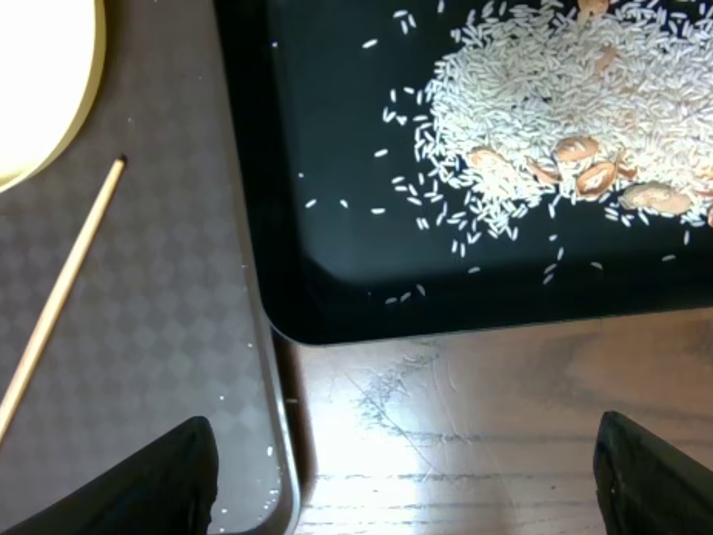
| lateral move to align with the black tray at (344, 259) (m) | left: 0.028 |
| gripper lateral delta to the brown tray at (159, 355) (m) | left: 0.132 |
